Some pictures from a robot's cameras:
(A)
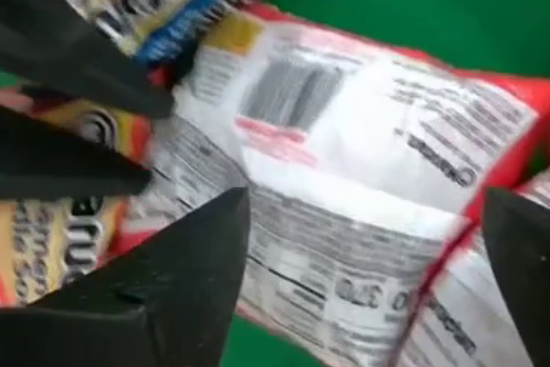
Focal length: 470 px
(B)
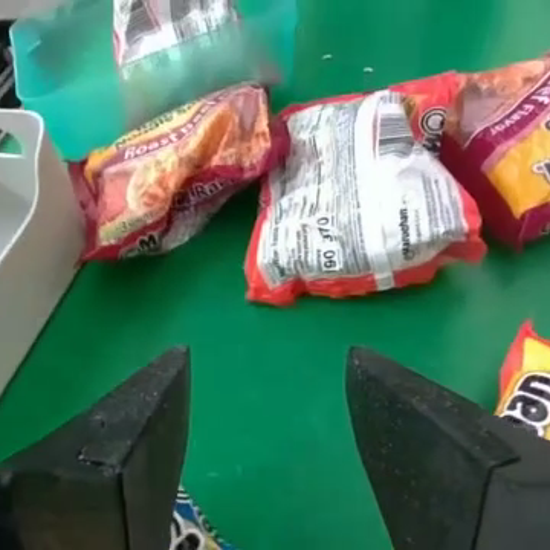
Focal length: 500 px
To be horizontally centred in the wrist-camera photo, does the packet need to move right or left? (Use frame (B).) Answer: right
